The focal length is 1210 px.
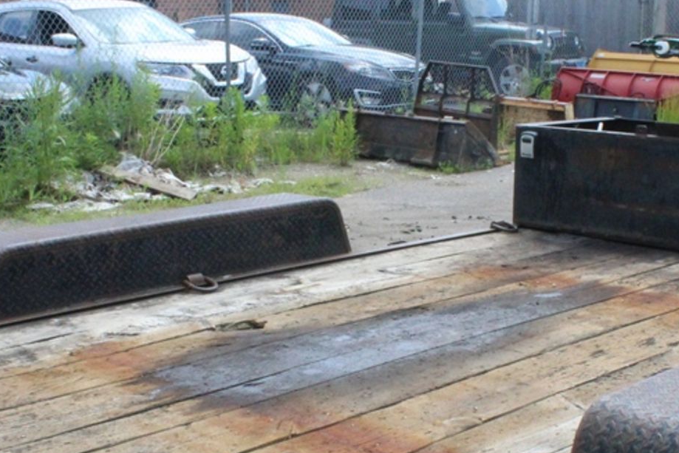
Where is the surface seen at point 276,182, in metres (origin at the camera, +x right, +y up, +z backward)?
(-0.60, 0.42, -11.78)

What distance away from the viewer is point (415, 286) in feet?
14.6

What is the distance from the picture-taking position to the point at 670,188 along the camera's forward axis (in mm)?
4977

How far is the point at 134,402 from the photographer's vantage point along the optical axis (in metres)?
3.11

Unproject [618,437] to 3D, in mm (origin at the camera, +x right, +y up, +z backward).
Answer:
(520, -392, -2223)

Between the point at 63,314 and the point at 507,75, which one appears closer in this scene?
the point at 63,314

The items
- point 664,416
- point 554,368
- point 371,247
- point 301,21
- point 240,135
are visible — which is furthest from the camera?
point 301,21

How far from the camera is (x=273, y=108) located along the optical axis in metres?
15.5

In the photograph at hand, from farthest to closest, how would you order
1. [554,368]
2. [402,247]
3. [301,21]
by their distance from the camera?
[301,21] → [402,247] → [554,368]

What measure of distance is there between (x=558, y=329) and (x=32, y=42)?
1117 centimetres

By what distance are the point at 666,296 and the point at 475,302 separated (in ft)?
2.29

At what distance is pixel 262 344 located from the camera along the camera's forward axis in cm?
365

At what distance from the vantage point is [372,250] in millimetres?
4978

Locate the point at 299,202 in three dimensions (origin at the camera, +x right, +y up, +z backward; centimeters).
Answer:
(-16, 9, -481)

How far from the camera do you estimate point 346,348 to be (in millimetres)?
3615

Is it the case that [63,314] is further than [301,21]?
No

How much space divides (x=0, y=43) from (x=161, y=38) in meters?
1.89

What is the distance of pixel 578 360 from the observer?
352 centimetres

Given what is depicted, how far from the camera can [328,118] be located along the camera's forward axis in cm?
1314

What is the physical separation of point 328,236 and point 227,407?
6.07ft

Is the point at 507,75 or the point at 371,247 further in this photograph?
the point at 507,75

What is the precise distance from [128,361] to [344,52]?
1250 centimetres

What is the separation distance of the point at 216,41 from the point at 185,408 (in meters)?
12.8
